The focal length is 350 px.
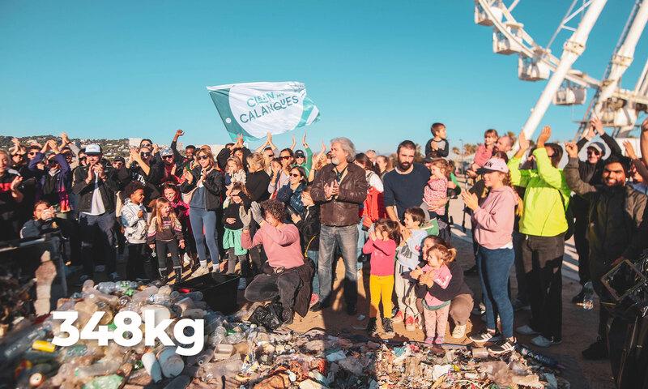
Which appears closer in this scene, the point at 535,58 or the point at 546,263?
the point at 546,263

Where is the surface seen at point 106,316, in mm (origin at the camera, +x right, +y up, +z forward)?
(-2166, -1214, 3512)

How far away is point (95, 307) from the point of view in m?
3.52

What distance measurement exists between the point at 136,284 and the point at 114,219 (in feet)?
9.57

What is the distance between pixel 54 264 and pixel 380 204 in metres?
4.19

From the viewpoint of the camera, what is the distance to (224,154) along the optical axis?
8547 mm

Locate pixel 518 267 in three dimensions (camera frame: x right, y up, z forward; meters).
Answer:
(2.54, -0.95, 4.61)

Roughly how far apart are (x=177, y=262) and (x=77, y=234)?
2633 mm

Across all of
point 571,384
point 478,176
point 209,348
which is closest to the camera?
point 571,384

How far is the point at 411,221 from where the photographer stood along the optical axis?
4.35m

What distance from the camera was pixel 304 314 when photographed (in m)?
4.76

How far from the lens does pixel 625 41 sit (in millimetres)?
26250

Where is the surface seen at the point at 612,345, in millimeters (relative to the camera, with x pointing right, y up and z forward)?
(2336, -1222, 2852)

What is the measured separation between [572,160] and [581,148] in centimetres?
82

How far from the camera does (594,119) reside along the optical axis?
12.3 feet

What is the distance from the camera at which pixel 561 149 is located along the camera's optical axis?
445cm

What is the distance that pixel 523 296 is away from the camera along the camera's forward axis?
488cm

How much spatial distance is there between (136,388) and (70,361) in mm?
619

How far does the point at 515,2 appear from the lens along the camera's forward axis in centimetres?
3203

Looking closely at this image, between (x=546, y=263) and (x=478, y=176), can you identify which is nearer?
(x=546, y=263)

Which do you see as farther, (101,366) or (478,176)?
(478,176)

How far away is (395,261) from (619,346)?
233 cm

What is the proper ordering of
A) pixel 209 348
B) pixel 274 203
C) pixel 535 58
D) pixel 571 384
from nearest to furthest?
pixel 571 384 → pixel 209 348 → pixel 274 203 → pixel 535 58
